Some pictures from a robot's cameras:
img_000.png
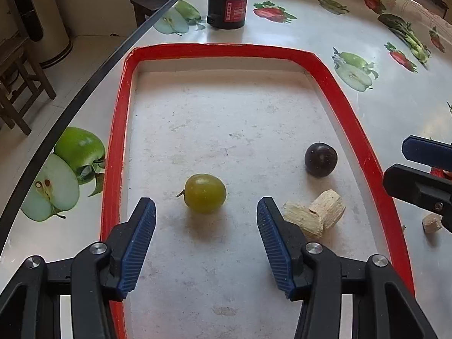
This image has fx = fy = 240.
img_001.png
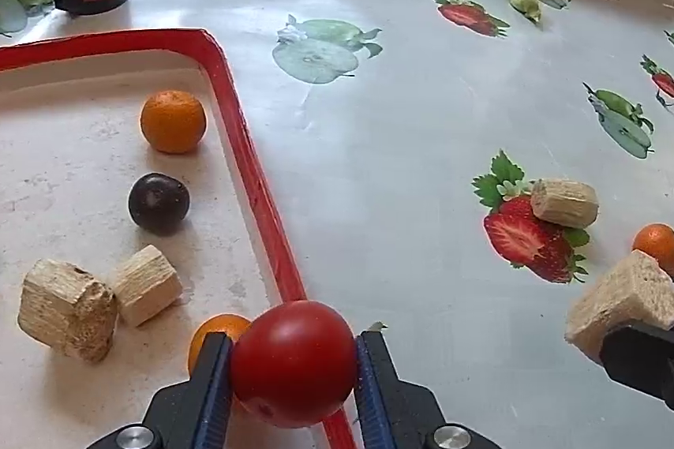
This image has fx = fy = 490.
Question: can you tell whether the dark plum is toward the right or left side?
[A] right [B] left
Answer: B

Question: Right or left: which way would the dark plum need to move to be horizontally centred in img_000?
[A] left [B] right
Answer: A

